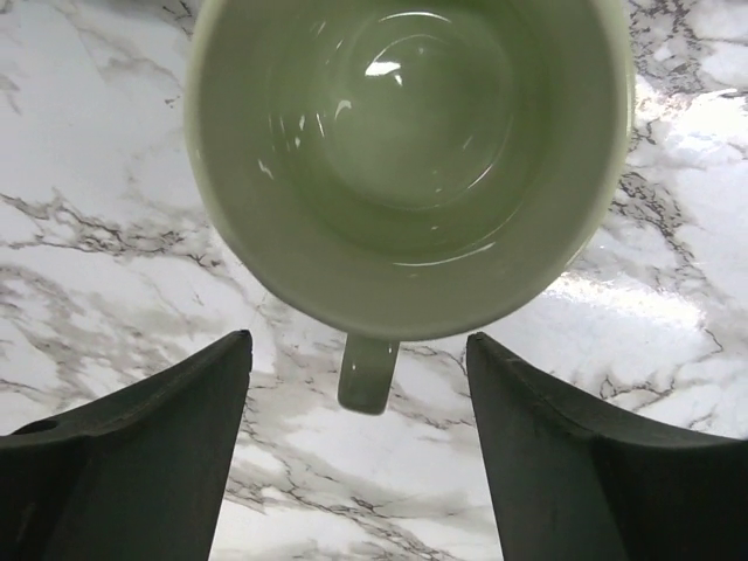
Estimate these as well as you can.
Direction to move the gripper sideways, away from the green mug @ (409, 160): left.
Vertical direction in the photo, the handle @ (369, 359) to the green mug @ (409, 160): up.
